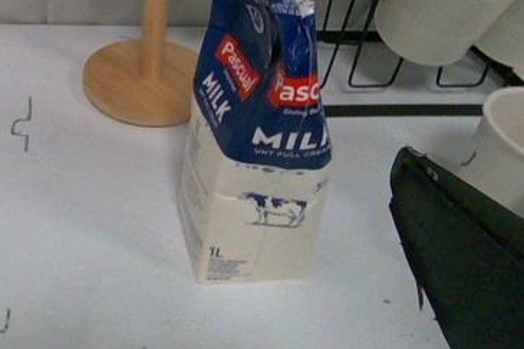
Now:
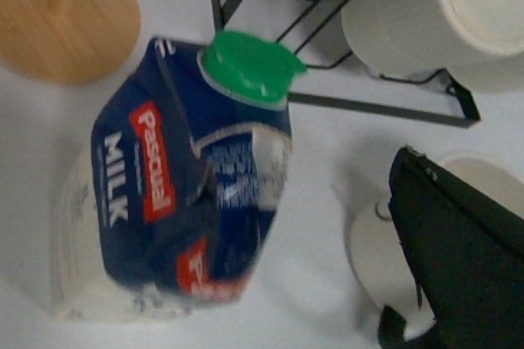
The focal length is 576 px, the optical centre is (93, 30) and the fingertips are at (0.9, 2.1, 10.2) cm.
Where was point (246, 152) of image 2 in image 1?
out of view
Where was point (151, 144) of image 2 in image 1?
[234, 61]
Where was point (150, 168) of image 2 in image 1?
[237, 74]
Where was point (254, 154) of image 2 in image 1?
out of view
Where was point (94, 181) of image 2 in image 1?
[201, 110]
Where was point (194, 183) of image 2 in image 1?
[265, 48]
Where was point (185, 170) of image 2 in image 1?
[258, 44]
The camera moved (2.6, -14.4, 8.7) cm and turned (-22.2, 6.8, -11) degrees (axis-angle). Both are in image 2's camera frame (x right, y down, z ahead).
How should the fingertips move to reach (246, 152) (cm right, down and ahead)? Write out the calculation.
In image 1: out of view, so can't triangulate
Estimated depth ≈ 17.1 cm
Right of the camera = (x − centre x) × depth ÷ focal length = (246 − 93) × 17.1 ÷ 576 = 4.5 cm
Down from the camera = (y − centre y) × depth ÷ focal length = (152 − 30) × 17.1 ÷ 576 = 3.6 cm
From the fingertips = (right, down, depth) − fingertips = (4.5, 3.6, 17.1) − (0.9, 2.1, 10.2) = (3.6, 1.5, 6.9) cm
Between the fingers? no
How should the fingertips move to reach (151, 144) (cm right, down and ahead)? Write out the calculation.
In image 1: (234, 61)
Lens distortion: small
Corrected for the turn = (234, 61) rotated by (22.2, -6.8, 11) degrees = (181, -145)
Parallax in y = -145 − 144 = -289 px
Pixels from centre = -145 − 30 = -175 px
Depth = (focal length × move down − pixels from centre × move ahead) ÷ parallax = (576 × (-14.4) − (-175) × 8.7) ÷ (-289) = (-8294.4 − (-1522.5)) ÷ (-289) = -6771.9 ÷ (-289) = 23.4 cm
Right of the camera = (x − centre x) × depth ÷ focal length = (151 − 93) × 23.4 ÷ 576 = 2.4 cm
Down from the camera = (y − centre y) × depth ÷ focal length = (144 − 30) × 23.4 ÷ 576 = 4.6 cm
From the fingertips = (right, down, depth) − fingertips = (2.4, 4.6, 23.4) − (0.9, 2.1, 10.2) = (1.5, 2.5, 13.2) cm
Between the fingers? no
